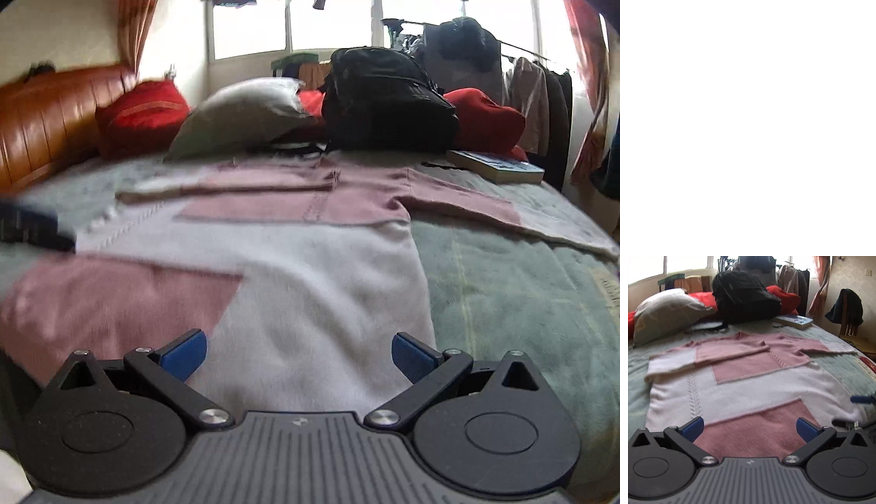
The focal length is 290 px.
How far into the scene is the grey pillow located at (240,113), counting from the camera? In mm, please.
about 727 mm
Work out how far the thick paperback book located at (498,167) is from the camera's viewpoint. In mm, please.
about 531 mm
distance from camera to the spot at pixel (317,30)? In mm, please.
about 1922 mm
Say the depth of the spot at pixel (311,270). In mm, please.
about 232 mm
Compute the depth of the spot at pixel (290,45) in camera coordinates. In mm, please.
about 2014 mm
